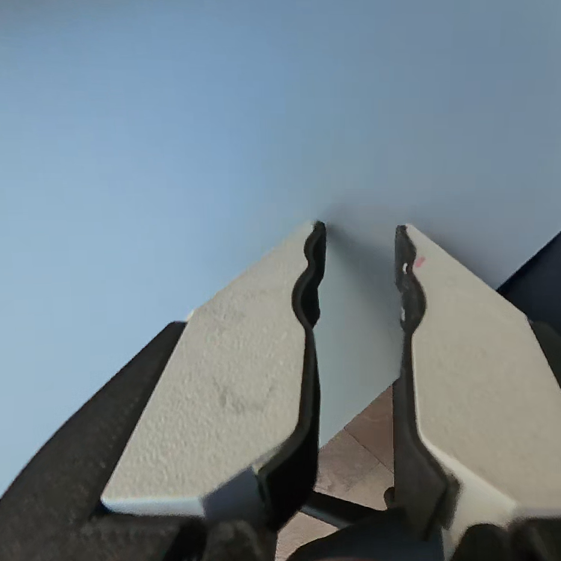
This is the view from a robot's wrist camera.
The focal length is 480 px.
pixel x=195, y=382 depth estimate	9 cm.
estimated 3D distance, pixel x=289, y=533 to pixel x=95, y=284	100 cm.
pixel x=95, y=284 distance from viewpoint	16 cm.
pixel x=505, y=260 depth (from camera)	16 cm.
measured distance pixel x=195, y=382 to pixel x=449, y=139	11 cm.
